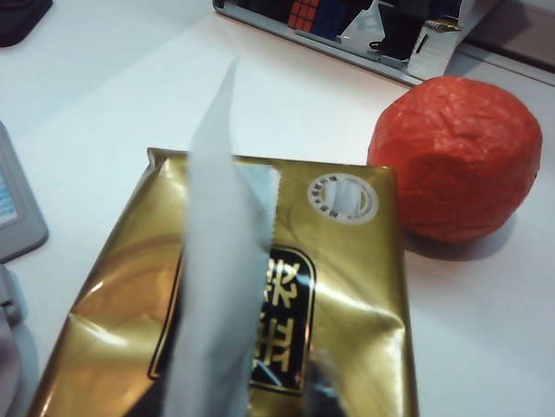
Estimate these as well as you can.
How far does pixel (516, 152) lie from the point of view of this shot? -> Around 0.16 meters.
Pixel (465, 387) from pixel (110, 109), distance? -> Around 0.24 meters.
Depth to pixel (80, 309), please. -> Around 0.12 meters.
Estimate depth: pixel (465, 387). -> Around 0.16 meters.
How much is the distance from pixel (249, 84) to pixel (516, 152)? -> Around 0.18 meters.
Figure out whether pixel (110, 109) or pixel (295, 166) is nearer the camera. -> Pixel (295, 166).
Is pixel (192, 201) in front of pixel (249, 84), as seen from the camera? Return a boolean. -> True
